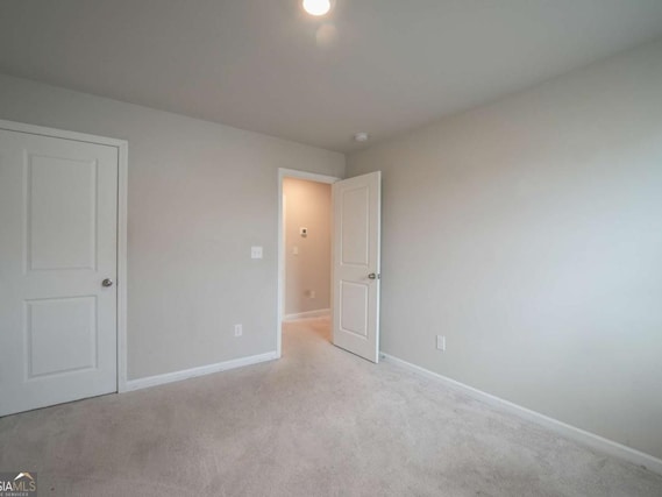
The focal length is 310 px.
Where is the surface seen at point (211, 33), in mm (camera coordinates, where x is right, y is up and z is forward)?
(-663, 1195, 1739)

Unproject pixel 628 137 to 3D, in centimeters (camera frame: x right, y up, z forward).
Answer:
(176, 65, 181)

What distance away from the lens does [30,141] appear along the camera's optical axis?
7.46ft

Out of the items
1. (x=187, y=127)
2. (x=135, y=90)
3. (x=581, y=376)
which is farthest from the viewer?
(x=187, y=127)

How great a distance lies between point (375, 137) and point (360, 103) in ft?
2.77

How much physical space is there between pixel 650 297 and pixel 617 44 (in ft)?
4.76

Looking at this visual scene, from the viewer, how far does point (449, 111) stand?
8.68 feet

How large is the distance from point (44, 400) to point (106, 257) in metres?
1.12

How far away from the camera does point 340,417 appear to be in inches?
88.4

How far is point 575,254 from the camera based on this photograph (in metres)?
2.02

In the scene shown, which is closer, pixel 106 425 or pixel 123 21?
pixel 123 21

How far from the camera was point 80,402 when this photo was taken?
7.98ft

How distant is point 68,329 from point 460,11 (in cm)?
334

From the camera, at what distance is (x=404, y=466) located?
5.77 ft

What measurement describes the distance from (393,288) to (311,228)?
2.29 m

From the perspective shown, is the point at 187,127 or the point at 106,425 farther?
the point at 187,127

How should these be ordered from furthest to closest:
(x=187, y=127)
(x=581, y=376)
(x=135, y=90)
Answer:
(x=187, y=127) → (x=135, y=90) → (x=581, y=376)

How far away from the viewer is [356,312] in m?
3.53

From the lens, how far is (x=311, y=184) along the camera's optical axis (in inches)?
205

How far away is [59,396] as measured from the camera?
240cm

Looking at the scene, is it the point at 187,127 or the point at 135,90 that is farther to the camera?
the point at 187,127

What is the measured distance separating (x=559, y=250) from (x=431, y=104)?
1.46 meters

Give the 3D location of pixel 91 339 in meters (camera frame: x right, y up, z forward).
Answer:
(-1.90, -0.72, 2.50)
